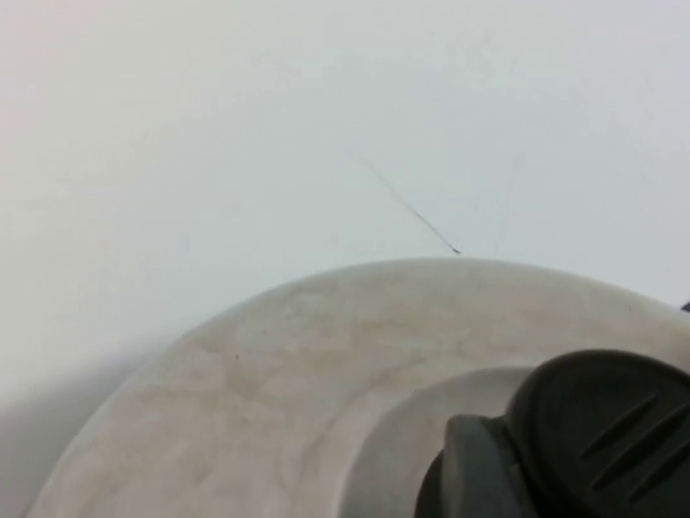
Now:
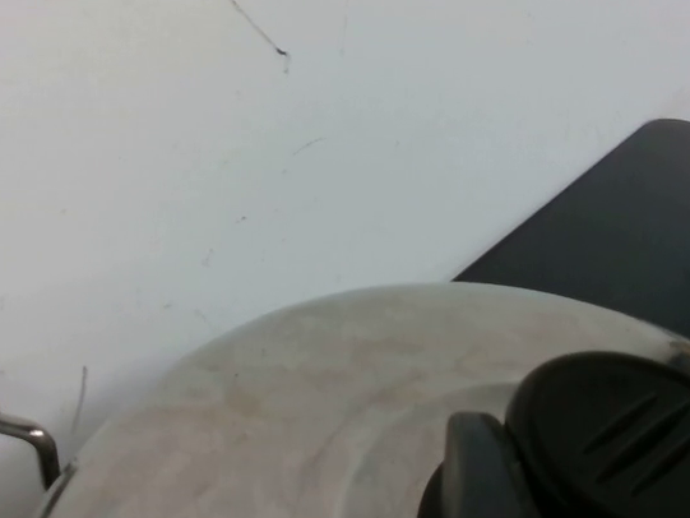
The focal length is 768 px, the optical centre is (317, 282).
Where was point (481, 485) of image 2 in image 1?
on the gripper
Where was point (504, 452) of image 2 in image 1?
on the gripper
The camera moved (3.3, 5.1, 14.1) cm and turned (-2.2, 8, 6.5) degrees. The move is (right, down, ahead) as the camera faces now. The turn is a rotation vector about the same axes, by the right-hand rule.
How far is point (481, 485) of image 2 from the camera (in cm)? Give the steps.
Match in image 1: it moves with the camera, so can't triangulate
Depth ≈ 8.9 cm
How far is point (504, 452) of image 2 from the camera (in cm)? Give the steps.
Match in image 1: it moves with the camera, so can't triangulate
Depth ≈ 9.7 cm
